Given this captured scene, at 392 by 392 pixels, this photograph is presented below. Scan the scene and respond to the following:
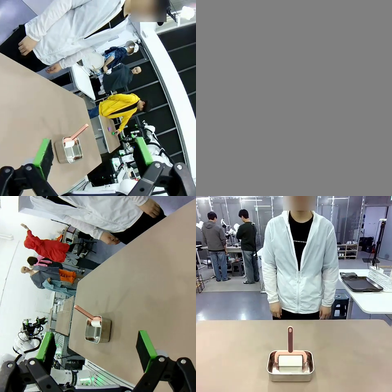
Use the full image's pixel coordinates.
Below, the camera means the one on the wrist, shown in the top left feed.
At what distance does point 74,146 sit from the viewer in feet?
2.564

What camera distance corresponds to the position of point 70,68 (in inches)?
56.04

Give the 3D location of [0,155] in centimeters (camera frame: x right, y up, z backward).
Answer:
(-28.3, -16.9, -34.4)

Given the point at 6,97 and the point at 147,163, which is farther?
the point at 6,97

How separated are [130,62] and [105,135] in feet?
8.798

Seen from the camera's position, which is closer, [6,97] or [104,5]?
[6,97]

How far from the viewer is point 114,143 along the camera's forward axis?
2380 millimetres

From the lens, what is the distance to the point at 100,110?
2392 millimetres

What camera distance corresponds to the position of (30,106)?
577 millimetres

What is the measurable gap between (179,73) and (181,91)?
1.594ft

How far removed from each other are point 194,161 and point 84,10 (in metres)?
4.216

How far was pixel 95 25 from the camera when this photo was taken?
65.4 cm

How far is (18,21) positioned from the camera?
206.8cm

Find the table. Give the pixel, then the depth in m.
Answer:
(6, 106), 0.446 m

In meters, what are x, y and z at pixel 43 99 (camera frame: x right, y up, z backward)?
(-0.267, -0.009, -0.700)

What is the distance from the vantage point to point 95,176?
6.849 ft

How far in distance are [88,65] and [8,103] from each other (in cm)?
163.1

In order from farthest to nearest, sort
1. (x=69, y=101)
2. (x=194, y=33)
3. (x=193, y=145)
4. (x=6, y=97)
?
(x=194, y=33), (x=193, y=145), (x=69, y=101), (x=6, y=97)
